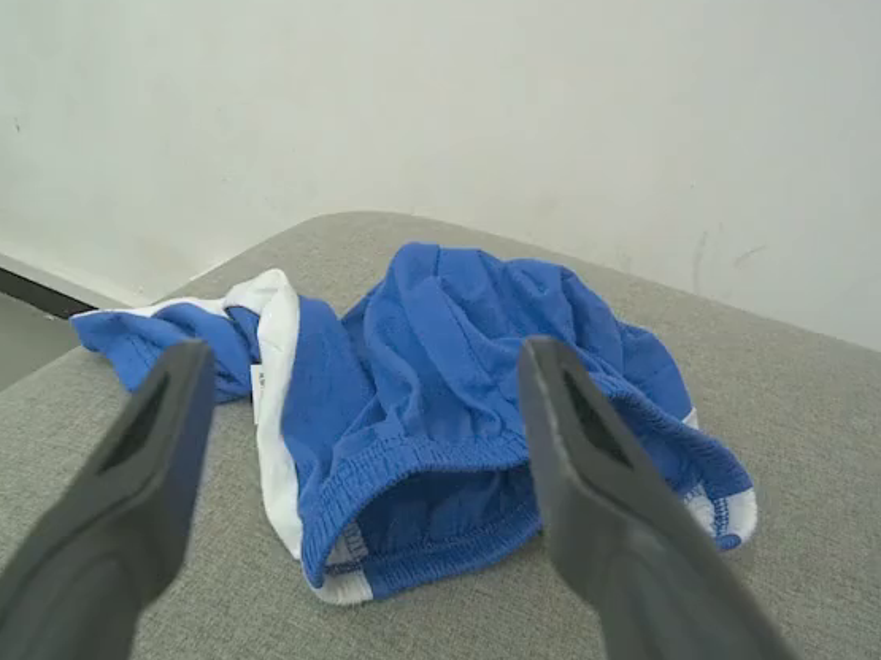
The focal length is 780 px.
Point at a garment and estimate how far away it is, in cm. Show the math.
Pixel: (432, 411)
Endpoints: (392, 259), (439, 579)
Span in pixels = √((439 - 392)² + (579 - 259)²) = 323 px
True span ≈ 13.0 cm
Depth = focal length · true span / span in pixels = 780 · 13.0 / 323 = 31.4 cm
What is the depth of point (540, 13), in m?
0.672
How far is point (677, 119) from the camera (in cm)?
65.3
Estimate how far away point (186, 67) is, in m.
0.875
